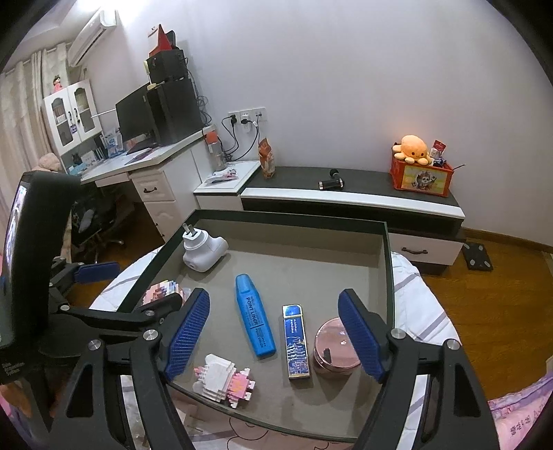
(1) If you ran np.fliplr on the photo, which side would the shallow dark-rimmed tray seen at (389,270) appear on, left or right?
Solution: left
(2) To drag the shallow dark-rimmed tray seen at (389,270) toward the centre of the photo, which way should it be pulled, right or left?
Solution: left
